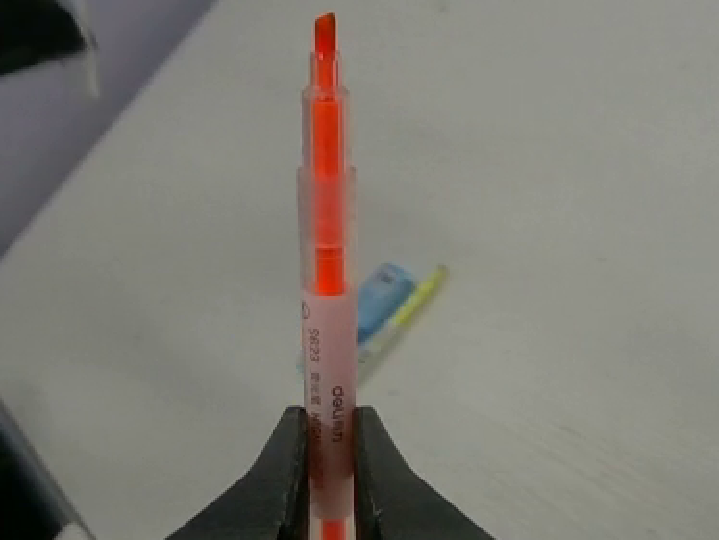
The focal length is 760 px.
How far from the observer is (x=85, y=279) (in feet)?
2.101

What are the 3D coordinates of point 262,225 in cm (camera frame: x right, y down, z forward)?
(-7.2, -3.2, 56.0)

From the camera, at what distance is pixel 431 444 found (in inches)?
15.42

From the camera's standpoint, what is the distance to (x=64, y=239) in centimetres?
69.7

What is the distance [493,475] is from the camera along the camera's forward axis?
14.39 inches

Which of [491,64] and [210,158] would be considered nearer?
[491,64]

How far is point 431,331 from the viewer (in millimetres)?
431

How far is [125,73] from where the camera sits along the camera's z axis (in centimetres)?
80.8

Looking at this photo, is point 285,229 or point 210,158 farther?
point 210,158

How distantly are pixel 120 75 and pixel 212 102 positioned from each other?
0.572 feet

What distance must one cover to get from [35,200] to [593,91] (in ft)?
1.903

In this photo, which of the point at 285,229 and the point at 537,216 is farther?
the point at 285,229

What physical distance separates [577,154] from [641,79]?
60 mm

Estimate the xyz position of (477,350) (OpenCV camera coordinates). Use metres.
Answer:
(0.064, 0.044, 0.410)

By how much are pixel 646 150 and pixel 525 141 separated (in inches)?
3.01

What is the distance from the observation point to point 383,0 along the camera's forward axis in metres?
0.641

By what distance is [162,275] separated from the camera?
23.16 inches

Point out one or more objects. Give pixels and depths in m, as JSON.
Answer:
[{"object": "blue capsule", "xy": [381, 300], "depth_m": 0.445}, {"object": "yellow pen", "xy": [420, 294], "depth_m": 0.444}, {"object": "thin orange pen", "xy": [323, 225], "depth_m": 0.123}]
